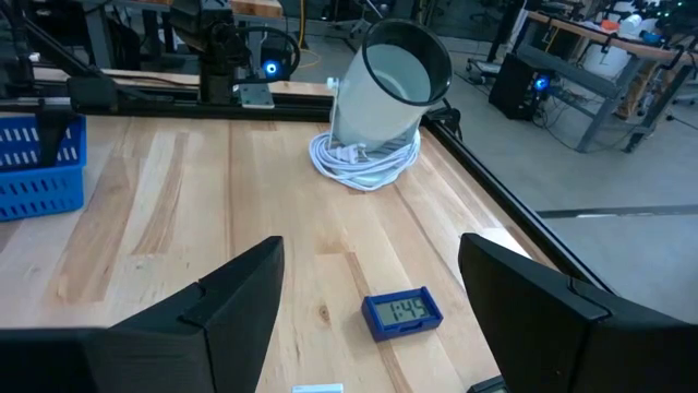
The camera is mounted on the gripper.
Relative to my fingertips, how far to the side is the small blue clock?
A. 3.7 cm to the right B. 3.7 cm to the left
A
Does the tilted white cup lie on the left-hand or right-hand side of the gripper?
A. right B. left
A
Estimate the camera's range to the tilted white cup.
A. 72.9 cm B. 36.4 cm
B
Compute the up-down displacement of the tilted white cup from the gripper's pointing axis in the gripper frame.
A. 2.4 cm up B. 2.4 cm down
A
